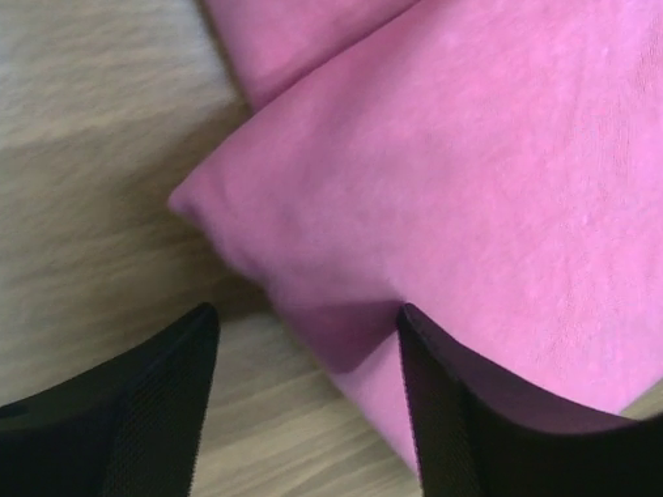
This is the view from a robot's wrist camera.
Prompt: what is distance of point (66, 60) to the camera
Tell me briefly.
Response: It's about 0.112 meters away.

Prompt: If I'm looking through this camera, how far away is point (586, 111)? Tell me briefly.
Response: That's 0.147 meters.

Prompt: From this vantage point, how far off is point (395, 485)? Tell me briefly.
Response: 0.225 meters.

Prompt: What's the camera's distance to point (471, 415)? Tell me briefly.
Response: Close to 0.074 meters.

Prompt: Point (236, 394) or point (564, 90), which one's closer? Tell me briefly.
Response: Point (564, 90), I think.

